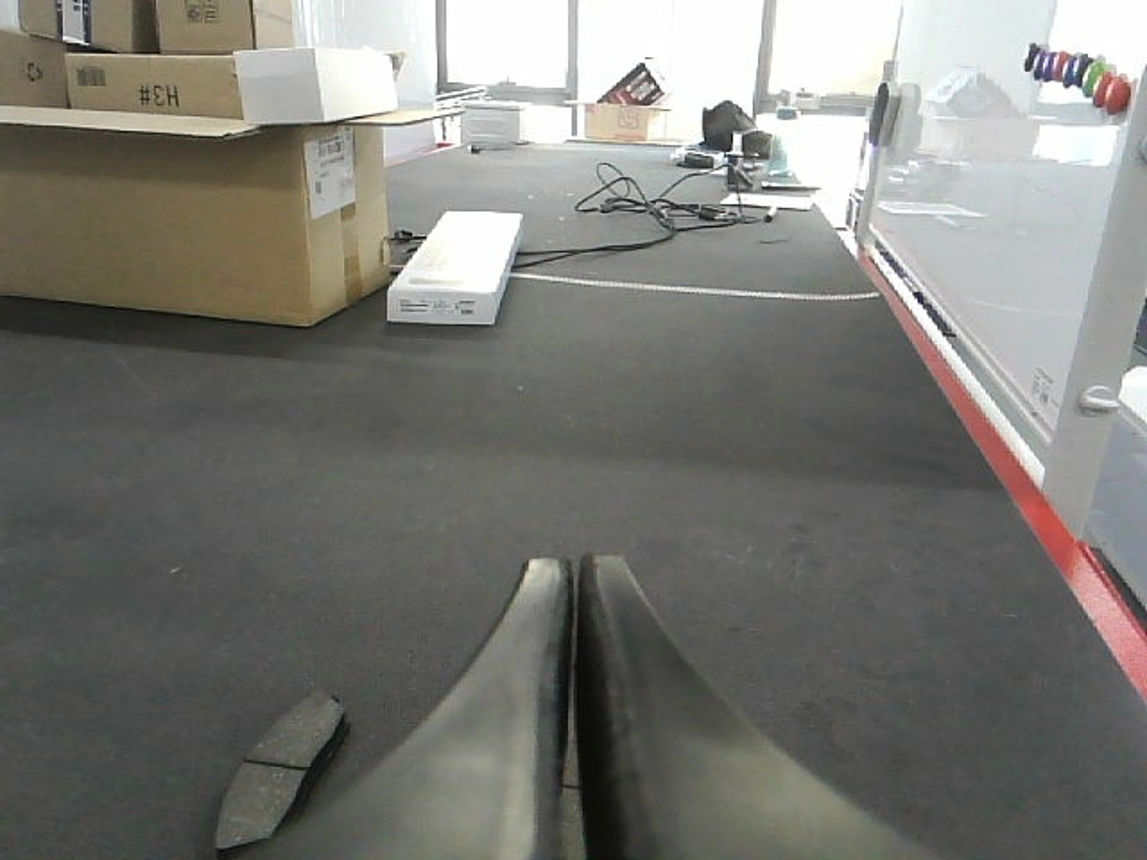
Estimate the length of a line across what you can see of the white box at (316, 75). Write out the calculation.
True span ≈ 7.8 cm
Edges: (316, 49), (316, 122)
Span in the image = 122 - 49 = 73 px
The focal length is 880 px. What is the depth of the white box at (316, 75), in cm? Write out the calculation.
Depth = focal length * true span / span in the image = 880 * 7.8 / 73 = 94.0 cm
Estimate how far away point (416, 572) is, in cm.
60.9
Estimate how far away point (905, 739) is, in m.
0.475
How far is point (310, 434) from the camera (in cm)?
81.6
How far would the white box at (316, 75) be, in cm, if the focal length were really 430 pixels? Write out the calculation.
Depth = focal length * true span / span in the image = 430 * 7.8 / 73 = 45.9 cm
